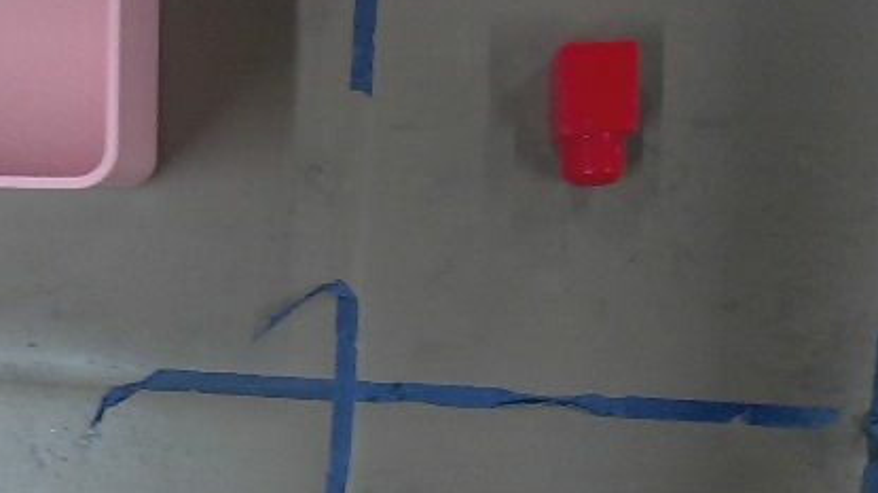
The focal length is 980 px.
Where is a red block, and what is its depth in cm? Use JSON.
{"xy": [593, 72], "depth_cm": 40.0}
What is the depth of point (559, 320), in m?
0.441
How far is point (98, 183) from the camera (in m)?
0.345
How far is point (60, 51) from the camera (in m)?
0.447
